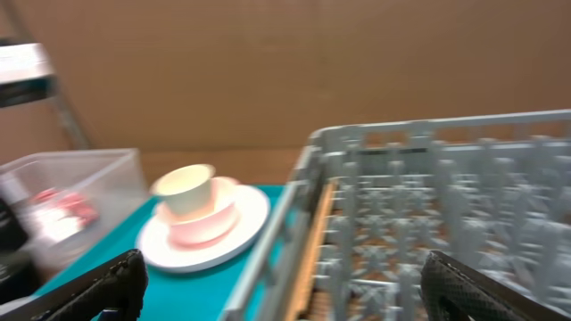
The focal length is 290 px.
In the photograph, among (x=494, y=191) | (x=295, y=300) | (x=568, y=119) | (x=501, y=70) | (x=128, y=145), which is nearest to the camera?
(x=295, y=300)

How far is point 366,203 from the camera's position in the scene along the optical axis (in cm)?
40.3

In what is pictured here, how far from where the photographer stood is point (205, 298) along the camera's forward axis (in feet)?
1.063

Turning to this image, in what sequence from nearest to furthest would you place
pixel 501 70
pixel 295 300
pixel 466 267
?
pixel 466 267 → pixel 295 300 → pixel 501 70

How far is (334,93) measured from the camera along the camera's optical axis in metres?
0.595

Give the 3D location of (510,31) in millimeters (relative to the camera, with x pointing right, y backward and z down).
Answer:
(360, -453, -202)

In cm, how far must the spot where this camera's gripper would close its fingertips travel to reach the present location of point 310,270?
22.5

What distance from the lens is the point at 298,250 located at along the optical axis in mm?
304

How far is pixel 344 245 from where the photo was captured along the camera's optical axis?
270 millimetres

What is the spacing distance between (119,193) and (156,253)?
169 millimetres

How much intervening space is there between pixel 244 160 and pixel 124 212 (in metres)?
0.264

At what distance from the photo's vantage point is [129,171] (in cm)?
50.9

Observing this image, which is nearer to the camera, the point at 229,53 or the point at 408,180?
the point at 408,180

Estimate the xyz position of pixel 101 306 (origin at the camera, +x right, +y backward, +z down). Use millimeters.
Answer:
(-46, -73, 38)

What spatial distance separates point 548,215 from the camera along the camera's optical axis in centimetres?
31.8

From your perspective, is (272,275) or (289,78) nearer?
(272,275)

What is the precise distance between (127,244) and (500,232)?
498 millimetres

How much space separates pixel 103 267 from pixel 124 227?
0.459 metres

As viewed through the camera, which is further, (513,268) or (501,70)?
(501,70)

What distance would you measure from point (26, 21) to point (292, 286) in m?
1.057

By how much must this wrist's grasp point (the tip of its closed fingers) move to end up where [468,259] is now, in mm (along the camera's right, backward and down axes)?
(159, -151, 51)

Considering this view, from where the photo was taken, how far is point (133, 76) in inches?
30.14

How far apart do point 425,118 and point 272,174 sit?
31.6 centimetres

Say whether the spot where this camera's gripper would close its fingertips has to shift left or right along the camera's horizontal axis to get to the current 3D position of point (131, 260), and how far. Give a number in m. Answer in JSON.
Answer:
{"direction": "left", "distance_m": 0.046}

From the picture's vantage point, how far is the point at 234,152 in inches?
28.57

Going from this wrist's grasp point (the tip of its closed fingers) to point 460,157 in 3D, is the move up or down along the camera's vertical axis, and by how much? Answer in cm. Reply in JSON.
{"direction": "up", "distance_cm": 3.7}

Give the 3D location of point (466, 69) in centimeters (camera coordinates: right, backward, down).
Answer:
(31.7, -49.6, -15.6)
